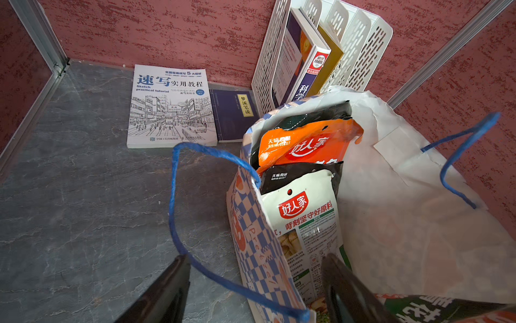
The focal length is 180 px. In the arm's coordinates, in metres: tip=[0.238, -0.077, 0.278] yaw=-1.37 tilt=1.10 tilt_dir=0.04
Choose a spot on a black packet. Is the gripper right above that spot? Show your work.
Black packet: pixel (278, 176)
Spot straight below the gripper: (208, 285)
Offset right in the image ≈ 0.059 m
Offset up in the image ≈ 0.108 m
Image right, in the arm's axes = (cos(yaw), sin(yaw)) = (cos(-1.37), sin(-1.37)) = (0.199, -0.980)
Image up, in the arm's axes = (-sin(yaw), cos(yaw)) = (0.980, 0.199)
Move = offset right · image right + offset up · image up = 0.059 · (0.199, -0.980) + 0.108 · (0.980, 0.199) = (0.118, -0.036) m
Target = tip + move = (0.238, -0.077) + (0.118, -0.036) = (0.356, -0.113) m
Length of the move = √(0.118² + (-0.036)²) = 0.123 m
Lined up (within 0.02 m)? 0.123 ≥ 0.02, so no
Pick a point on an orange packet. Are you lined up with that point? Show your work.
Orange packet: pixel (316, 143)
Spot straight below the gripper: (208, 285)
Offset right in the image ≈ 0.107 m
Offset up in the image ≈ 0.152 m
Image right, in the arm's axes = (cos(yaw), sin(yaw)) = (cos(-1.37), sin(-1.37)) = (0.199, -0.980)
Image up, in the arm's axes = (-sin(yaw), cos(yaw)) = (0.980, 0.199)
Move = offset right · image right + offset up · image up = 0.107 · (0.199, -0.980) + 0.152 · (0.980, 0.199) = (0.170, -0.075) m
Target = tip + move = (0.238, -0.077) + (0.170, -0.075) = (0.408, -0.152) m
Length of the move = √(0.170² + (-0.075)²) = 0.186 m
Lined up (within 0.02 m)? 0.186 ≥ 0.02, so no
